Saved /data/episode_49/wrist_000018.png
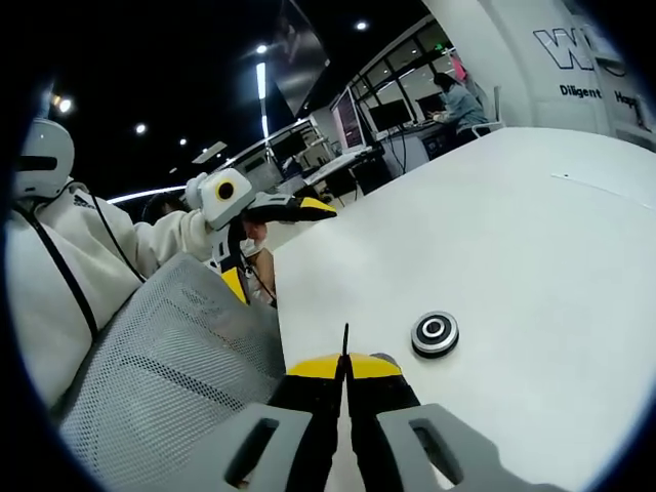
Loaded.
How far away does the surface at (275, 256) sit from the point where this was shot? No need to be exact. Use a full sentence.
Looking through the camera, the surface at (275, 256) is about 22 in away.
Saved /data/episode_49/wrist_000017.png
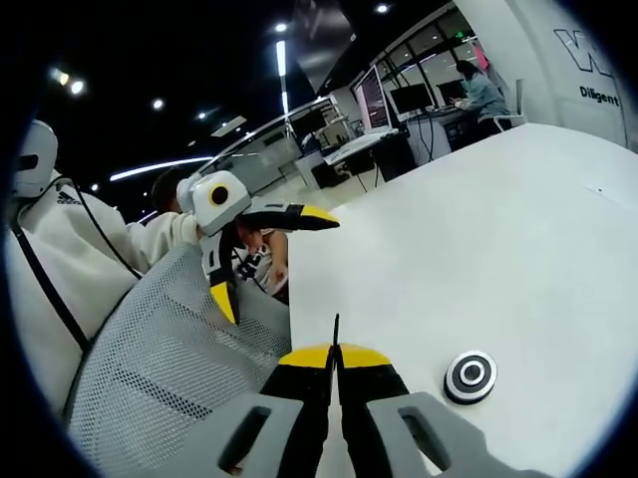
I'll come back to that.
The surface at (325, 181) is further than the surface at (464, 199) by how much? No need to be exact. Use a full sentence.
The offset in depth of the surface at (325, 181) relative to the surface at (464, 199) is 132 in.
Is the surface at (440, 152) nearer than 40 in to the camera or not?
no
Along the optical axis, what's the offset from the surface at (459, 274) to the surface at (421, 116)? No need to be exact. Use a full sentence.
The surface at (421, 116) is more remote from the camera than the surface at (459, 274) by 64 in.
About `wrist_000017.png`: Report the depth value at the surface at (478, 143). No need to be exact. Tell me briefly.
The depth at the surface at (478, 143) is 20 in.
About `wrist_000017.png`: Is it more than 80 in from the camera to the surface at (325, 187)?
yes
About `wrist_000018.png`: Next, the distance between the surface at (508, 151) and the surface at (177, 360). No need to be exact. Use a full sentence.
Measured in 3D, the distance from the surface at (508, 151) to the surface at (177, 360) is 33 in.
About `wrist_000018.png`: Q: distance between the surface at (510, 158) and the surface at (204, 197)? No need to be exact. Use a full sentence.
The direct distance between the surface at (510, 158) and the surface at (204, 197) works out to 27 in.
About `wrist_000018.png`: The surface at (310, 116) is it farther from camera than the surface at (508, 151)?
yes
